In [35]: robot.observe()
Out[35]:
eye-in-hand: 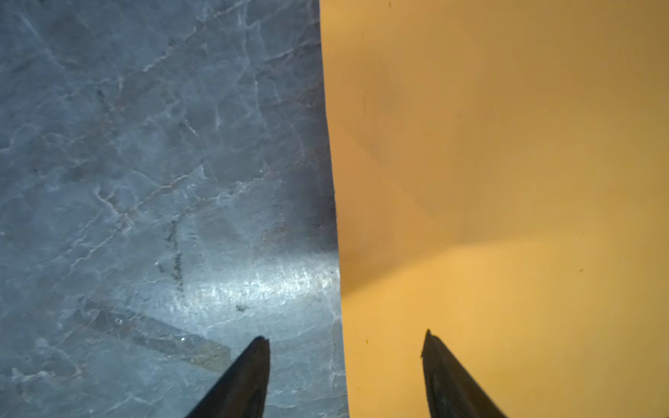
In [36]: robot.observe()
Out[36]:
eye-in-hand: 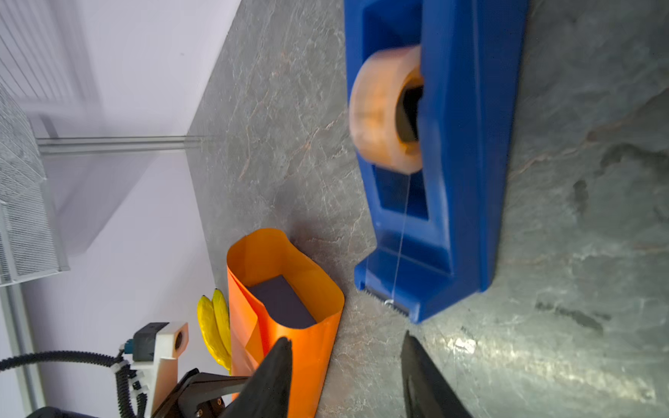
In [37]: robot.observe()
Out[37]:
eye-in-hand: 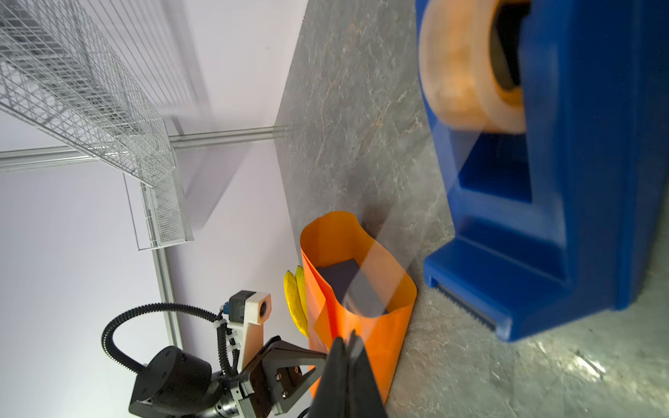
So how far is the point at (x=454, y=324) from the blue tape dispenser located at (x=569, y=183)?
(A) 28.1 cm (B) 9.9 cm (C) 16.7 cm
C
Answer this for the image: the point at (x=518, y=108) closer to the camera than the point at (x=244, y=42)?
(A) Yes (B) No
A
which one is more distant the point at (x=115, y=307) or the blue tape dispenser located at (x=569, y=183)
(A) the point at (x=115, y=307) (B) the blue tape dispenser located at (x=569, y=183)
A
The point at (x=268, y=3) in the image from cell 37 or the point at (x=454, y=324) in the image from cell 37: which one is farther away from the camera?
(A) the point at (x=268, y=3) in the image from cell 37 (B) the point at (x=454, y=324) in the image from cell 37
A
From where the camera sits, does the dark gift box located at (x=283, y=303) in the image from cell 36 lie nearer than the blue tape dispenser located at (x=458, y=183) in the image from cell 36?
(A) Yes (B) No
B
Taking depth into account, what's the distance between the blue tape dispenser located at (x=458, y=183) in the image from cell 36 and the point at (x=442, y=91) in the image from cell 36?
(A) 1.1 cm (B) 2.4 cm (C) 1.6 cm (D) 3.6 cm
D
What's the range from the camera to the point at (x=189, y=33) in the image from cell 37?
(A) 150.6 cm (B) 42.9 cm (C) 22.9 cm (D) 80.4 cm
B
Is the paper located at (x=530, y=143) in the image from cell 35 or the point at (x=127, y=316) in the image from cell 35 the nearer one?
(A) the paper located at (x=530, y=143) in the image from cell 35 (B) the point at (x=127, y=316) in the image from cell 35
A
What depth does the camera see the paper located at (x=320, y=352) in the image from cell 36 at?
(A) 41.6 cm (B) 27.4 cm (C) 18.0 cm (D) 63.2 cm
B
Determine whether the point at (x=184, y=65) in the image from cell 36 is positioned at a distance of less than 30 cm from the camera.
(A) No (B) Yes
A
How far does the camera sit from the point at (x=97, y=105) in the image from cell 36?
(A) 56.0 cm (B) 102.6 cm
A
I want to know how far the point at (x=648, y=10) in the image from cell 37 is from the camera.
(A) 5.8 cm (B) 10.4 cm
A
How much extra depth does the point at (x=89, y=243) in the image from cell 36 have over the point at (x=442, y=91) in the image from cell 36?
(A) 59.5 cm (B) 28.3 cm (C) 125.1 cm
A
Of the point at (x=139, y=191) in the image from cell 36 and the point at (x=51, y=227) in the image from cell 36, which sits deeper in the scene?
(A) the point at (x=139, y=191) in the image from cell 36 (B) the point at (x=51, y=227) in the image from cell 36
A
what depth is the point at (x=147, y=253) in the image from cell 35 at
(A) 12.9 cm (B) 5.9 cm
A
